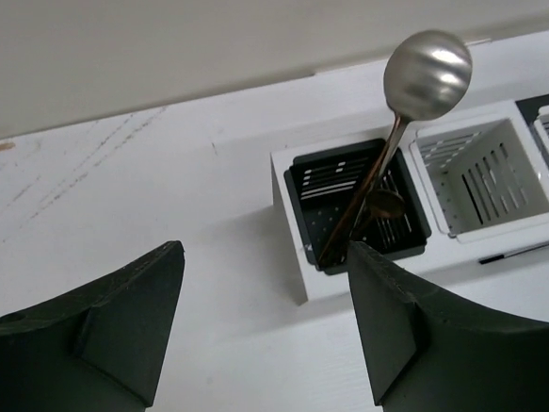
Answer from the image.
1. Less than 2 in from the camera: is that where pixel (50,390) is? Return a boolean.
False
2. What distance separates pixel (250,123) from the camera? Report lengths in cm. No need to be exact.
Maybe 42 cm.
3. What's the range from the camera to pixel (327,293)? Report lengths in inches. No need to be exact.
The camera is 9 in from pixel (327,293).
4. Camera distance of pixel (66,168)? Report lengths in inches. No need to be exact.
It's roughly 16 in from the lens.
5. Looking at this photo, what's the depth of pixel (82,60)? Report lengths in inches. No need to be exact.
13 in from the camera.
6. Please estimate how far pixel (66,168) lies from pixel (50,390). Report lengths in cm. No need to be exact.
I get 40 cm.
